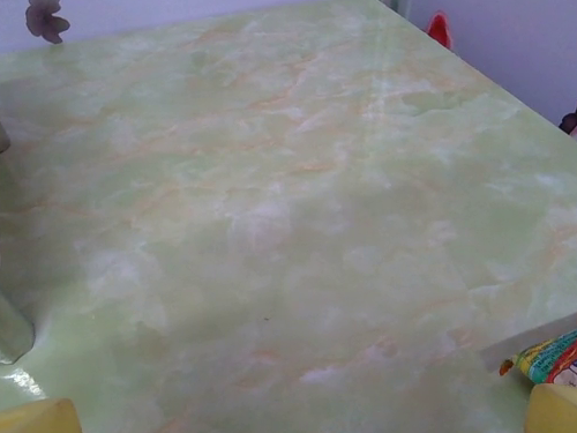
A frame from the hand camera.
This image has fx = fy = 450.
Q1. Tell me if the spot at (2, 134) is farther away than the spot at (332, 204).
A1. Yes.

Q2. what depth is the spot at (351, 423) at
In centimetres, please. Digits only.
A2. 15.8

Q3. How far away does the spot at (223, 289) sit from the point where this was shot in centimetres? Digits only.
A3. 20.3

Q4. camera to the spot at (165, 286) distance pls
In centimetres, please. Digits only.
A4. 20.5

Q5. The spot at (477, 415) or the spot at (5, 122), which one's closer?
A5. spot at (477, 415)

Q6. How much is the distance from the spot at (332, 204) to the spot at (5, 122) in centimetres? Digits only.
A6. 23.4

